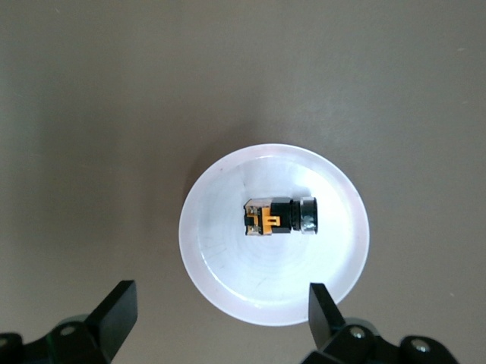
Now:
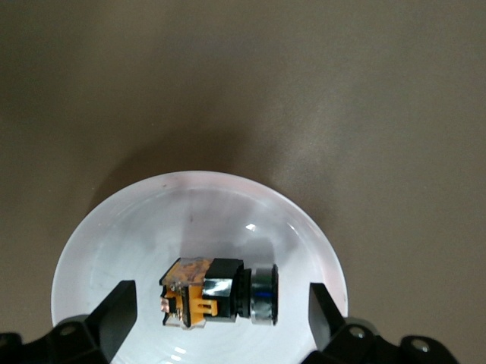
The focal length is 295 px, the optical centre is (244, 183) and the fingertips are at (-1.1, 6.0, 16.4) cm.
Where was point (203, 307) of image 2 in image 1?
[271, 221]
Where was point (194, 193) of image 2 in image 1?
[241, 167]
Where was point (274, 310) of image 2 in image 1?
[315, 223]
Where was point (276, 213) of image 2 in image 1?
[301, 162]
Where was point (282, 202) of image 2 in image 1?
[302, 153]
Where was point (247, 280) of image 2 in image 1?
[298, 207]
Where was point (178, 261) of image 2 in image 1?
[250, 200]
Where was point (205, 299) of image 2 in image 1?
[272, 215]
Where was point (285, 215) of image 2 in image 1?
[308, 161]
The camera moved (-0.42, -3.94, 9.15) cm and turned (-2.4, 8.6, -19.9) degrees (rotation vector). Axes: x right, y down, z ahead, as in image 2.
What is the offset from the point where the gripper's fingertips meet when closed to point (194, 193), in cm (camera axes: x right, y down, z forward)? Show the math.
Same point in image 1: (241, 167)
Lens distortion: small
With the camera's turn undone = (241, 167) rotated by (2.4, -8.6, 19.9) degrees = (205, 147)
Disparity in y = 147 - 193 = -46 px
Pixels from centre = 147 - 183 = -36 px
Depth = (focal length * move down - pixels from centre * move ahead) / disparity = (295 * (-3.94) - (-36) * 9.15) / (-46) = (-1162.3 - (-329.4)) / (-46) = -832.9 / (-46) = 18.1 cm
Right of the camera = (x - centre x) * depth / focal length = (194 - 244) * 18.1 / 295 = -3.1 cm
Down from the camera = (y - centre y) * depth / focal length = (193 - 183) * 18.1 / 295 = 0.6 cm
From the fingertips = (right, down, depth) - fingertips = (-3.1, 0.6, 18.1) - (-1.1, 6.0, 16.4) = (-2.0, -5.4, 1.7) cm
Is that point where the fingertips would close? no
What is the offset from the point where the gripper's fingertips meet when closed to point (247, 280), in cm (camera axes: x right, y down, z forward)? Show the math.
Same point in image 1: (298, 207)
Lens distortion: small
With the camera's turn undone = (298, 207) rotated by (2.4, -8.6, 19.9) degrees = (245, 204)
Disparity in y = 204 - 280 = -76 px
Pixels from centre = 204 - 183 = 21 px
Depth = (focal length * move down - pixels from centre * move ahead) / disparity = (295 * (-3.94) - 21 * 9.15) / (-76) = (-1162.3 - 192.15) / (-76) = -1354.45 / (-76) = 17.8 cm
Right of the camera = (x - centre x) * depth / focal length = (247 - 244) * 17.8 / 295 = 0.2 cm
Down from the camera = (y - centre y) * depth / focal length = (280 - 183) * 17.8 / 295 = 5.9 cm
From the fingertips = (right, down, depth) - fingertips = (0.2, 5.9, 17.8) - (-1.1, 6.0, 16.4) = (1.3, -0.1, 1.4) cm
Is that point where the fingertips would close? maybe
